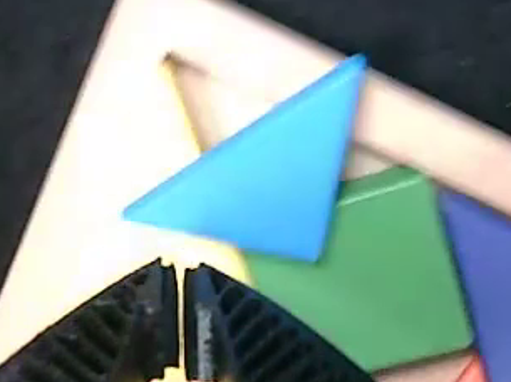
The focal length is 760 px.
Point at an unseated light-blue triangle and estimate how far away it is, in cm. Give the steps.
Location: (262, 175)
Endpoints: (239, 130), (323, 256)
Apparent size = √((323 - 239)² + (256 - 130)²) = 151 px
Actual size ≈ 2.8 cm
Distance from the camera = focal length · actual size / apparent size = 760 · 2.8 / 151 = 14.1 cm
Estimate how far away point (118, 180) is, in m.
0.148
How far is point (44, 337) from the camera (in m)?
0.109
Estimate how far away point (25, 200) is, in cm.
15.3
